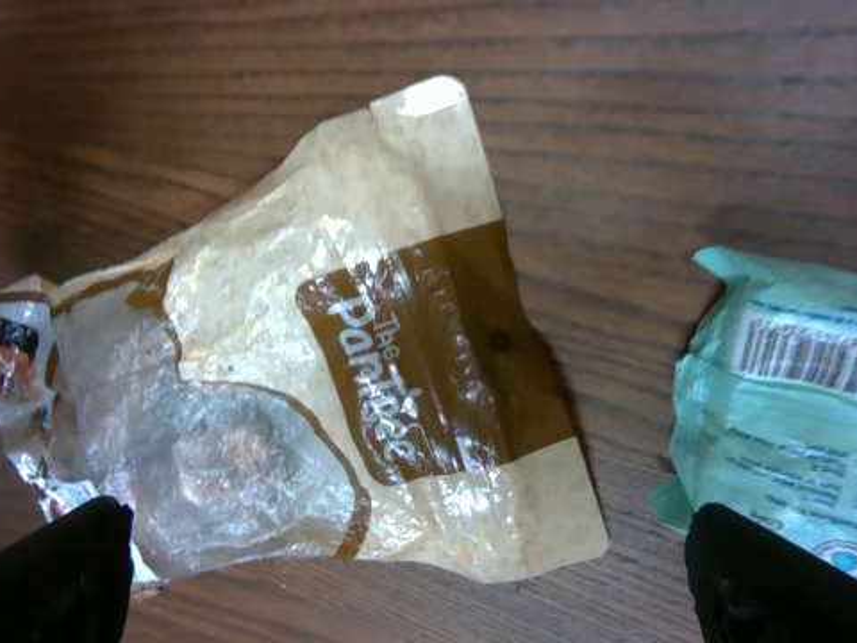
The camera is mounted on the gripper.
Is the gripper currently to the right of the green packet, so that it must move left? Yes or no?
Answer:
no
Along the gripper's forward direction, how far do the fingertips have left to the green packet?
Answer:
3.6cm
